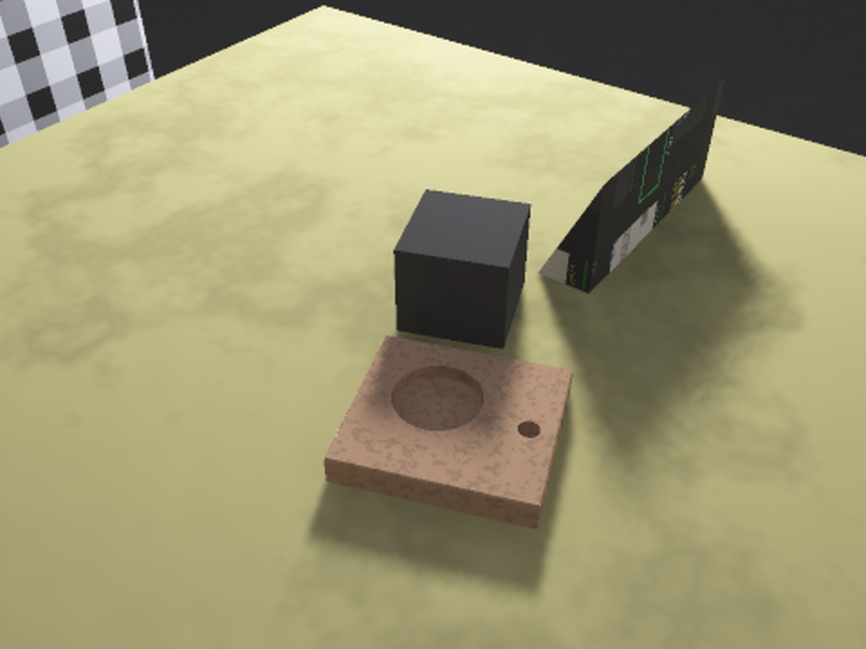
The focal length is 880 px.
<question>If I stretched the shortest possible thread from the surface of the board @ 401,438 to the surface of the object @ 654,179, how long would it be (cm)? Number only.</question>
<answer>5.6</answer>
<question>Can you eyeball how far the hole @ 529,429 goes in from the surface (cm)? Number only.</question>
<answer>0.4</answer>
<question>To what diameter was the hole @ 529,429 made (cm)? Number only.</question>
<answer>0.7</answer>
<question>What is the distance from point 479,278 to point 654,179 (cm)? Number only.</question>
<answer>9.9</answer>
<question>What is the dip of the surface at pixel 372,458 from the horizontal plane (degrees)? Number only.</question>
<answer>2</answer>
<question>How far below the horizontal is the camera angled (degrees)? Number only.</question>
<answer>40</answer>
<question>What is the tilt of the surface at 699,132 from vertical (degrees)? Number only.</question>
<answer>0</answer>
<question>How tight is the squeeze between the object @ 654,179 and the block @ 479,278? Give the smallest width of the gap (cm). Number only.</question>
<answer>0.9</answer>
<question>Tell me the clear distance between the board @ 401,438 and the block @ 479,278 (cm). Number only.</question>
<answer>1.4</answer>
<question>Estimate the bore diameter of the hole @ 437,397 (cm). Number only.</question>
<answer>3.0</answer>
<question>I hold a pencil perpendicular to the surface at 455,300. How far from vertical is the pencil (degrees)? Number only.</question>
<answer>90</answer>
